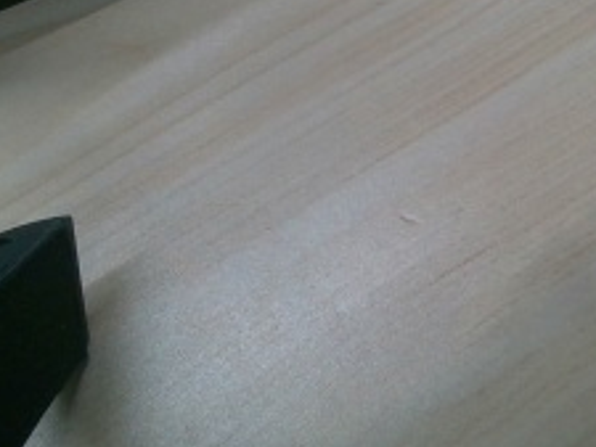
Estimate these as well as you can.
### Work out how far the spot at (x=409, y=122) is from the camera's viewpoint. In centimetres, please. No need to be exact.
~13 cm

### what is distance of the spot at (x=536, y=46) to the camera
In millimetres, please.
~147 mm

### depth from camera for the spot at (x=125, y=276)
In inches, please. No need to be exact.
~5 in

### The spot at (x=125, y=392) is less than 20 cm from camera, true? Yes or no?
Yes

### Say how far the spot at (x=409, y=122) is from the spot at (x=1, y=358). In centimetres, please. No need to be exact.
~10 cm

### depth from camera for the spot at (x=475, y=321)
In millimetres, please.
~117 mm

